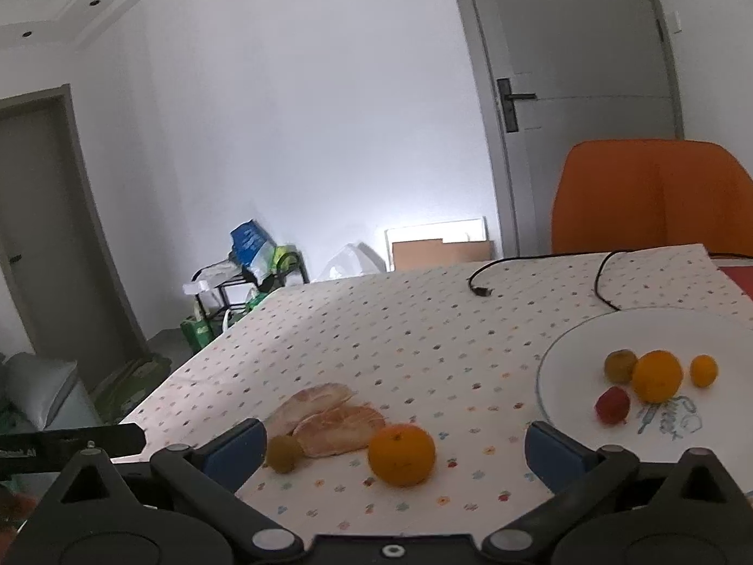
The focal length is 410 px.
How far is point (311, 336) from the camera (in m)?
0.49
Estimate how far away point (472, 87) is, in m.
1.46
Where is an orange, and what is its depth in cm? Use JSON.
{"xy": [402, 454], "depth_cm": 23.7}
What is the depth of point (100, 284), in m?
2.16
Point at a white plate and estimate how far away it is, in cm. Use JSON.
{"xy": [736, 407], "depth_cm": 21.0}
